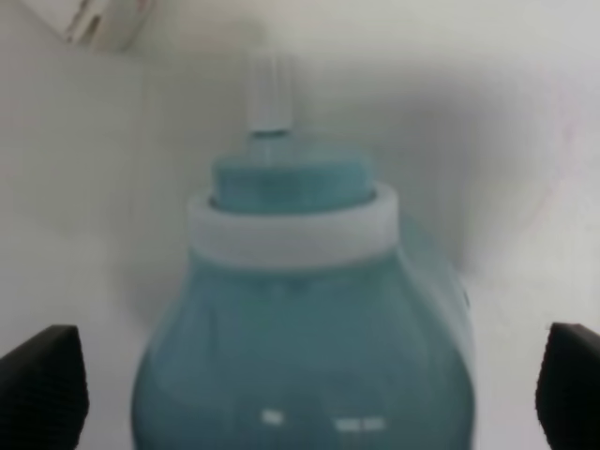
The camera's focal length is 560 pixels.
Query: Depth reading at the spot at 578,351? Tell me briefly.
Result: 10.7 centimeters.
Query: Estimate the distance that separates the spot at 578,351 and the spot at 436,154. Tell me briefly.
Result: About 5.7 centimeters, straight-line.
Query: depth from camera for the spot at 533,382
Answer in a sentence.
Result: The camera is 15.6 centimeters from the spot at 533,382.
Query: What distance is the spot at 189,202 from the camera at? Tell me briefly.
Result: About 15.5 centimeters from the camera.
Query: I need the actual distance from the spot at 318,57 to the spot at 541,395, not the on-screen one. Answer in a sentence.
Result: It comes to 9.2 centimeters.
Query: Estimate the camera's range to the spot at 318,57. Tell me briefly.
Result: Around 13.9 centimeters.
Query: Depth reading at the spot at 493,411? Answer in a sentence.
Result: The camera is 16.1 centimeters from the spot at 493,411.
